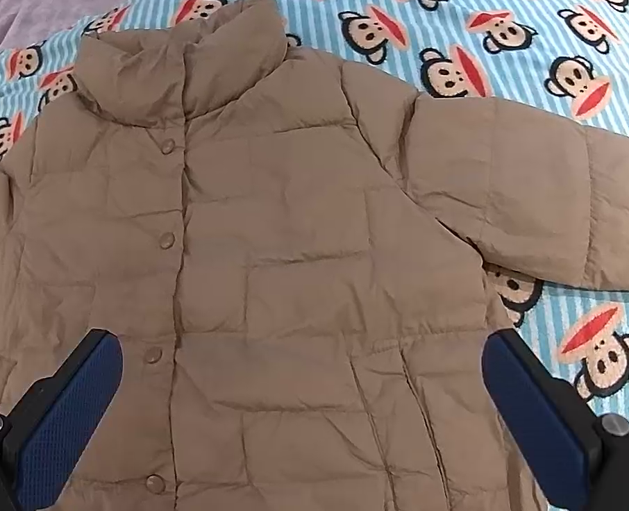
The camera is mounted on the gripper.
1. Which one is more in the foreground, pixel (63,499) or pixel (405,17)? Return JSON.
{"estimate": "pixel (63,499)"}
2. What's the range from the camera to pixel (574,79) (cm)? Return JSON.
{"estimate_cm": 37.6}
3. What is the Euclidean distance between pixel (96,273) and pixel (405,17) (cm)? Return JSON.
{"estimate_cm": 43.4}
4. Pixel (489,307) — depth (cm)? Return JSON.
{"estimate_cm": 31.3}
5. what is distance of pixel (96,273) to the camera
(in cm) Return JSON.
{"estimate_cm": 35.3}
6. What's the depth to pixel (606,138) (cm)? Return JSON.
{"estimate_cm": 34.3}
